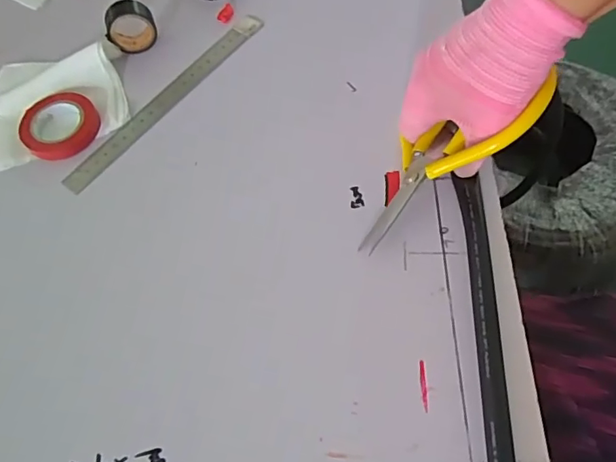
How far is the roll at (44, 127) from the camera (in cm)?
40.2
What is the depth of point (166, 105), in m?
0.414
